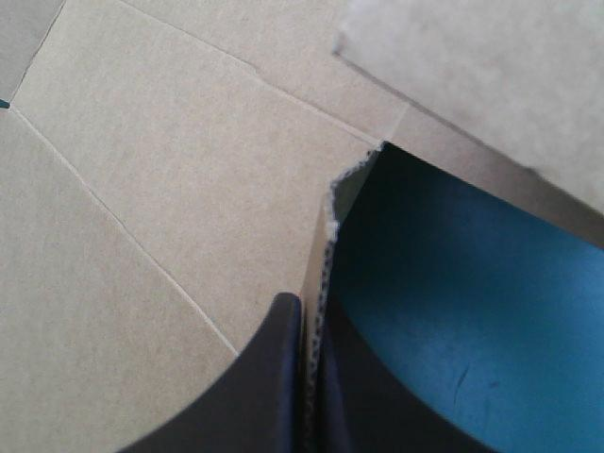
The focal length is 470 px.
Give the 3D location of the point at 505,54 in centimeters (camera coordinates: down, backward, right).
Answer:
(-6.9, -21.6, 9.4)

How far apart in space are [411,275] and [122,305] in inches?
7.34

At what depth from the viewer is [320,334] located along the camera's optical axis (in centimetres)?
9.6

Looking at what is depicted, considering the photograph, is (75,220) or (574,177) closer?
(574,177)

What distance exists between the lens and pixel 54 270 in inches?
13.01

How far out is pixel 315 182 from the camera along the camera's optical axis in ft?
0.825

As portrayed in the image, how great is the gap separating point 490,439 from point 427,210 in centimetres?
10.6

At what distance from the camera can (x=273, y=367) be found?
0.084 meters

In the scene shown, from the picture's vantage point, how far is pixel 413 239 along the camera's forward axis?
0.230 m

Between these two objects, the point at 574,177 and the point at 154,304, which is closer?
the point at 574,177

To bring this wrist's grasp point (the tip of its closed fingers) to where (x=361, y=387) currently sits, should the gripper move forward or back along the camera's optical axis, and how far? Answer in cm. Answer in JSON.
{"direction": "back", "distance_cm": 4.5}

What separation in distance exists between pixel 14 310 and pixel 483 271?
323 mm

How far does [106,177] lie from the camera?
1.037ft

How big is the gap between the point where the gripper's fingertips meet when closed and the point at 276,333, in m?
0.028

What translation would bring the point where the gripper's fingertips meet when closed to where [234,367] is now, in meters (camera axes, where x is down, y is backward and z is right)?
(-0.003, 0.038, -0.013)

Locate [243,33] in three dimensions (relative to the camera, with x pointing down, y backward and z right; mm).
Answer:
(-101, -277, -33)

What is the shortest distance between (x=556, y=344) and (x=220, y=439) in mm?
188

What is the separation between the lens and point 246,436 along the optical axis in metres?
0.062

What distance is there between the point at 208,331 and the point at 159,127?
5.16 inches

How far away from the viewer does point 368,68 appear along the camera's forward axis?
243 millimetres

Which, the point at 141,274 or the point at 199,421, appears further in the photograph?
the point at 141,274

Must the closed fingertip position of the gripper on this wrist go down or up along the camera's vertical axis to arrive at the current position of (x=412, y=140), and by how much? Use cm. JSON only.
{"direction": "up", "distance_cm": 6.4}

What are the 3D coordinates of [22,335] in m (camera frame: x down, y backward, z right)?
(0.094, -0.339, -0.200)

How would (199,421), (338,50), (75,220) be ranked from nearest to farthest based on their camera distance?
(199,421) < (338,50) < (75,220)

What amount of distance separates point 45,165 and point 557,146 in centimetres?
32.8

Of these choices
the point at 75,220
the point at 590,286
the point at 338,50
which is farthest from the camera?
the point at 75,220

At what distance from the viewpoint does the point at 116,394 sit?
0.299m
